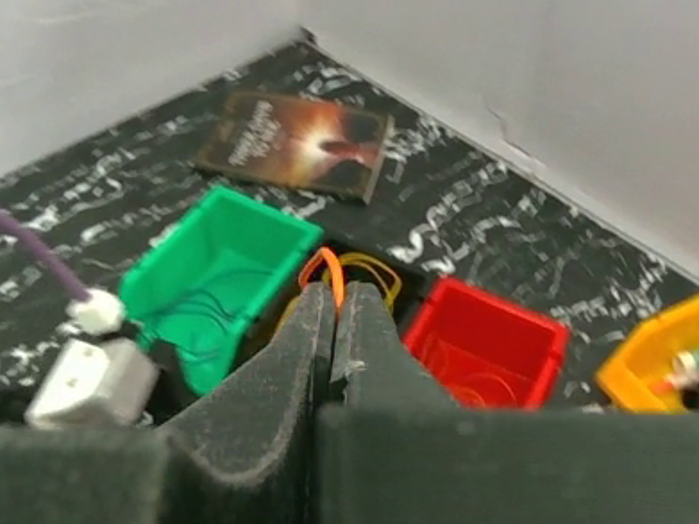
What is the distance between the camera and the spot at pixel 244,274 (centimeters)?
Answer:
79.1 centimeters, roughly.
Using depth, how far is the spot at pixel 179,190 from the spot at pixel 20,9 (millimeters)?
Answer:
Straight line: 259 millimeters.
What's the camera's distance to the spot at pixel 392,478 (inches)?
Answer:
Looks like 1.3 inches.
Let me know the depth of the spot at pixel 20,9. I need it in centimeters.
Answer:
I'd say 83.7 centimeters.
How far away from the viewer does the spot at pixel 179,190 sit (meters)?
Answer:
Its depth is about 0.882 meters.
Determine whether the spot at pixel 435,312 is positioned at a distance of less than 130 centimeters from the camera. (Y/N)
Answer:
Y
